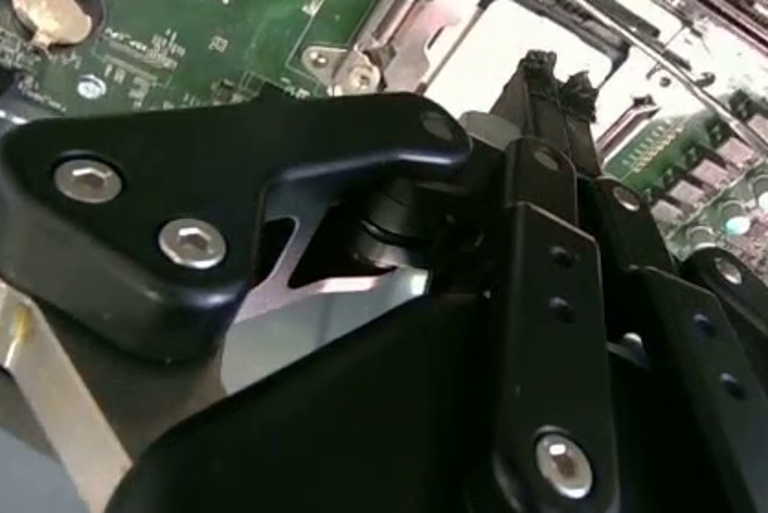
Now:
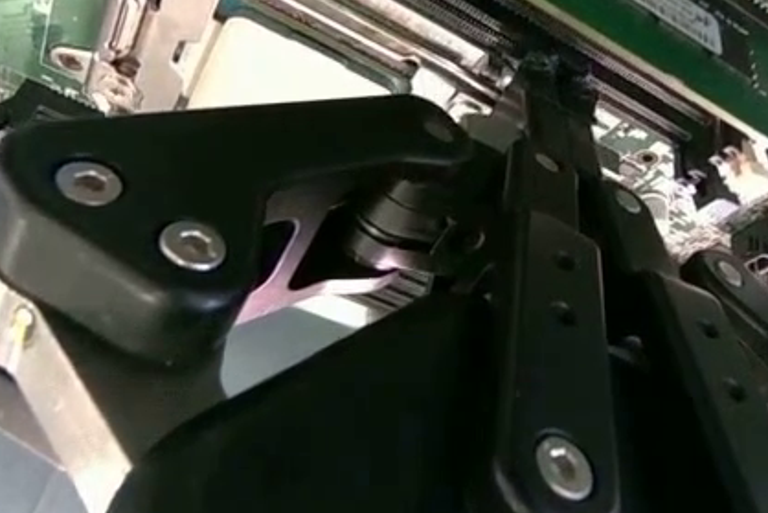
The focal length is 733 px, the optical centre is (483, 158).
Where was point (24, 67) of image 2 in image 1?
[268, 70]
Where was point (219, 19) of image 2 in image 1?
[482, 5]
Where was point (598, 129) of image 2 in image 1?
[760, 90]
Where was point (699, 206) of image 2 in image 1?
out of view
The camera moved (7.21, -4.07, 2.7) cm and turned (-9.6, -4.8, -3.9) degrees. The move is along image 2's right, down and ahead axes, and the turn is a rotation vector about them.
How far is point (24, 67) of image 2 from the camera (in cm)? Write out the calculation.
Same point in image 1: (268, 70)
Lens distortion: small
Corrected for the turn = (268, 70) rotated by (9.6, 4.8, 3.9) degrees = (338, -68)
Shift in x = 338 - 24 = 314 px
Pixels from centre = 338 - 483 = -145 px
Depth = (focal length · move right - pixels from centre · move ahead) / shift = (733 · 7.21 - (-145) · 2.7) / 314 = (5284.93 - (-391.5)) / 314 = 5676.43 / 314 = 18.1 cm
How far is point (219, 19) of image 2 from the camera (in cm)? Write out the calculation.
Same point in image 1: (482, 5)
Lens distortion: small
Corrected for the turn = (482, 5) rotated by (9.6, 4.8, 3.9) degrees = (561, -128)
Shift in x = 561 - 219 = 342 px
Pixels from centre = 561 - 483 = 78 px
Depth = (focal length · move right - pixels from centre · move ahead) / shift = (733 · 7.21 - 78 · 2.7) / 342 = (5284.93 - 210.6) / 342 = 5074.33 / 342 = 14.8 cm
